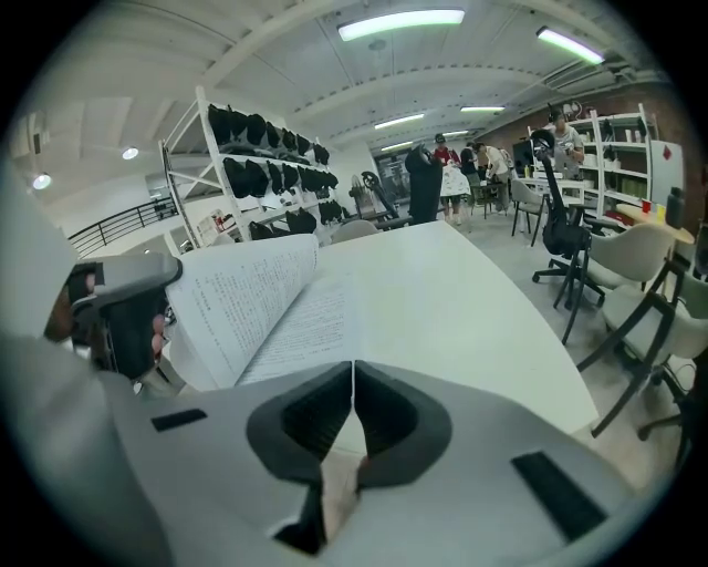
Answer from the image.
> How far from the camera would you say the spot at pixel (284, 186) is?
1178 mm or so.
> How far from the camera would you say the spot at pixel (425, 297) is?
210 mm or so.
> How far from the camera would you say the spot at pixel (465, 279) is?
213 mm or so.
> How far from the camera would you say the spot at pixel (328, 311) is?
251 mm or so.
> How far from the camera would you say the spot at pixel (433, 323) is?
168 mm or so.
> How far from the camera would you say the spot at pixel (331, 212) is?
1977 mm or so.
